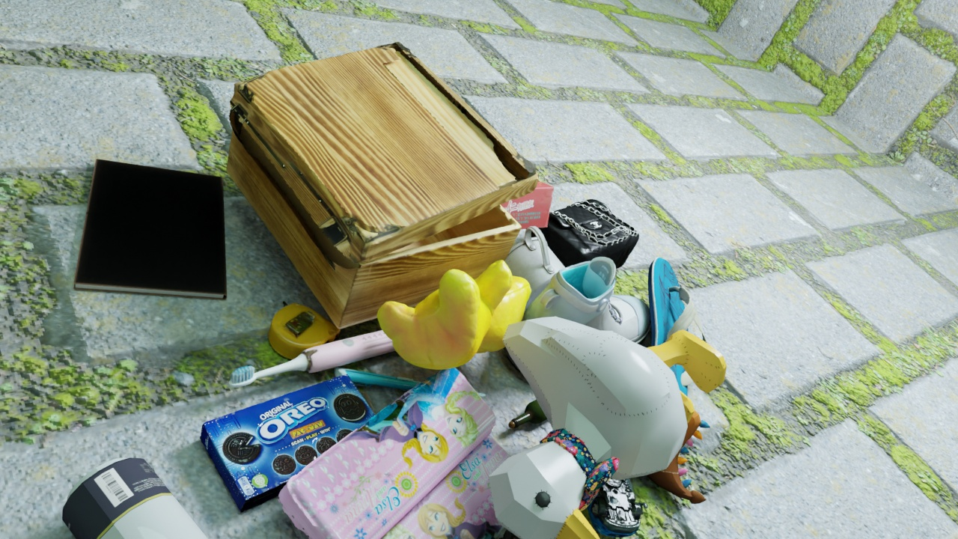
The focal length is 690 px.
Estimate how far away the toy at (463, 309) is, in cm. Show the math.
Edge pixels: (395, 350), (529, 282)
True span: about 15.7 cm
Span in the image = sqrt((529 - 395)^2 + (350 - 282)^2) = 150 px
Depth = focal length * true span / span in the image = 690 * 15.7 / 150 = 72.2 cm
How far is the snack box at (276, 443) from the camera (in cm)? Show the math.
Edge pixels: (216, 469), (363, 396)
True span: about 15.0 cm
Span in the image = sqrt((363 - 216)^2 + (469 - 396)^2) = 164 px
Depth = focal length * true span / span in the image = 690 * 15.0 / 164 = 63.1 cm
